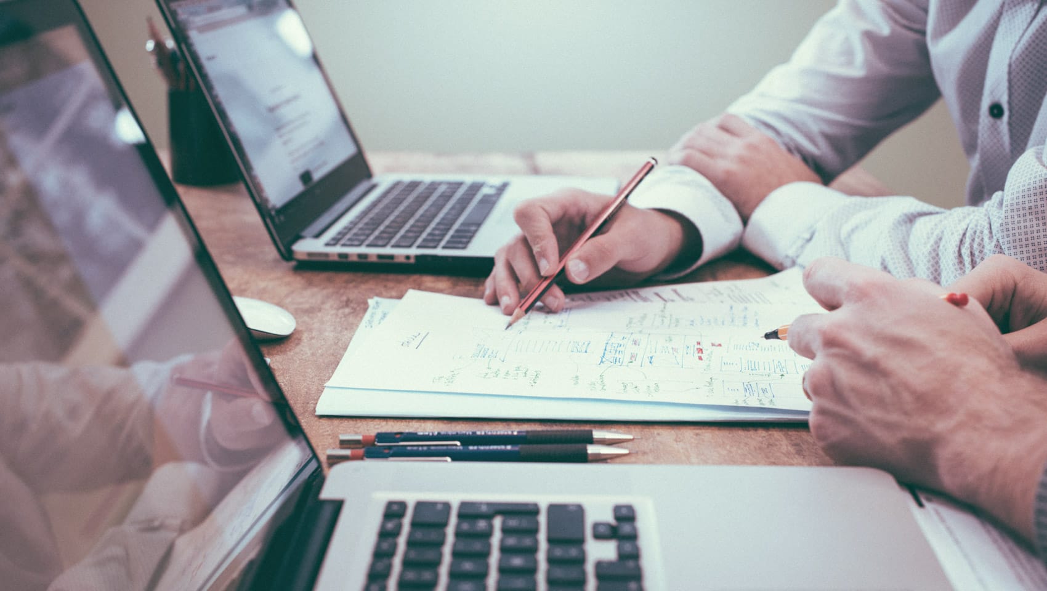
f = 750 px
Tell me the actual length of the pen holder cup. (in mm) Roughly is fine. Leave out the unit. 96
What's the physical length of the black pen at pixel (481, 452)? (in mm) Roughly is fine. Leave out the unit. 135
depth from camera for the black pen at pixel (481, 452)
(in mm) Roughly is fine. Leave out the unit. 334
Which is more close to camera, the laptop keyboard at pixel (421, 215) or the pen holder cup? laptop keyboard
